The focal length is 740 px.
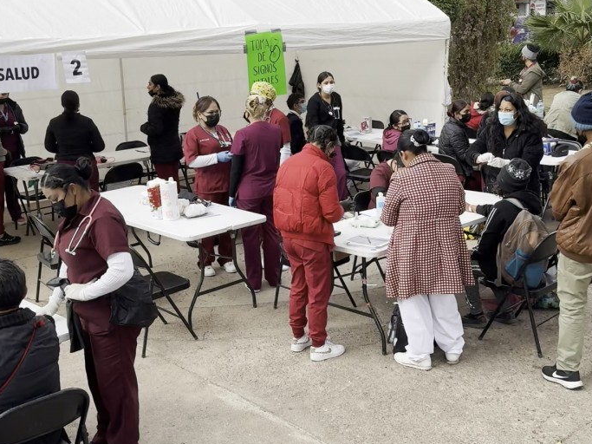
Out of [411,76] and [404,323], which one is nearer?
[404,323]

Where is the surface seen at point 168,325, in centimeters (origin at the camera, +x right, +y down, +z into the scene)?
(-94, 76, 545)

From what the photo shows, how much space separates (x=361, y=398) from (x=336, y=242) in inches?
41.8

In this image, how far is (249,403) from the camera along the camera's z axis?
14.2ft

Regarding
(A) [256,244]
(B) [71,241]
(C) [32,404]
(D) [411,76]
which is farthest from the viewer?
(D) [411,76]

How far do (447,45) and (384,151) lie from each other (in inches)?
67.3

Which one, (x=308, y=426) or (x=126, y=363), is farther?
(x=308, y=426)

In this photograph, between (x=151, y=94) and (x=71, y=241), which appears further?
(x=151, y=94)

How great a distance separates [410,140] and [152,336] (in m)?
2.32

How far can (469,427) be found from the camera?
158 inches

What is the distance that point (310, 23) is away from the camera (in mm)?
7458

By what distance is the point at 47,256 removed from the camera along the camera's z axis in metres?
5.78

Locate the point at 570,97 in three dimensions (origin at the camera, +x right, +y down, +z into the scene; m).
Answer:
(3.25, -1.47, 8.78)

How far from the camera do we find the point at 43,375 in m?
2.87

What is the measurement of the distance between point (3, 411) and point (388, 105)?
321 inches

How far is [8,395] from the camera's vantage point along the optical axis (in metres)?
2.78

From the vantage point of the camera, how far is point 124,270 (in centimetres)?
327

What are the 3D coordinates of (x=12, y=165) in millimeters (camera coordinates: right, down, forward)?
(-3017, -604, 7845)

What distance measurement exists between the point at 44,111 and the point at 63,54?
142 inches

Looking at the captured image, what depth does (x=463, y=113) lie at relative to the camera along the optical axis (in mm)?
7387

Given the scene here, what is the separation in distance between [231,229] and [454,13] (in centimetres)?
847

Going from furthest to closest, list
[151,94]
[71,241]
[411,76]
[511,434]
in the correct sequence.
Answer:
[411,76], [151,94], [511,434], [71,241]

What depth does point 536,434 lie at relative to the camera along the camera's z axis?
3930 mm
